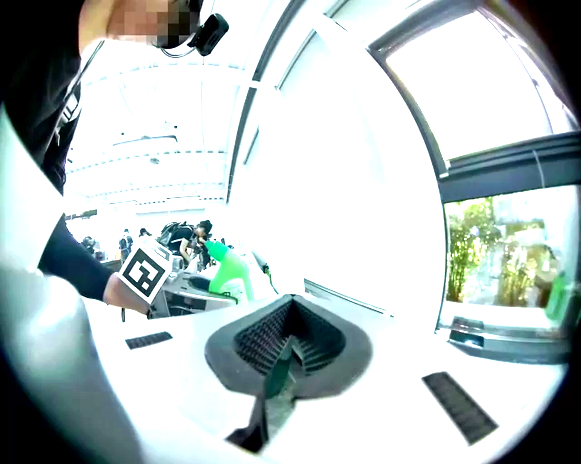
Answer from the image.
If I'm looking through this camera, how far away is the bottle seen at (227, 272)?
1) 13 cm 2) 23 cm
2) 23 cm
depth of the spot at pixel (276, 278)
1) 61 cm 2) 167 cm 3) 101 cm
3) 101 cm
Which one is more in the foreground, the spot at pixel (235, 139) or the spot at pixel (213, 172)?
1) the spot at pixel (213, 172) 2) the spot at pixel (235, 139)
2) the spot at pixel (235, 139)
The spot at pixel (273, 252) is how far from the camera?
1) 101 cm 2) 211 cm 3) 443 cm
1) 101 cm
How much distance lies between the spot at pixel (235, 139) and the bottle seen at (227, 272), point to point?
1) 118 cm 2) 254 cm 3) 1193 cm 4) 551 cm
2) 254 cm
